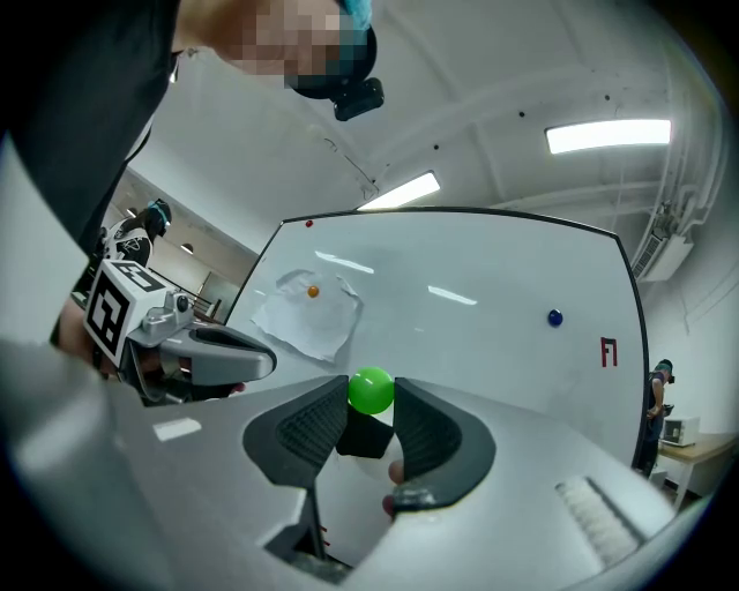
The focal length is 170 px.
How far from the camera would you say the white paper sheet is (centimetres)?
40.7
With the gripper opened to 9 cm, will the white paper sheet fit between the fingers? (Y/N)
N
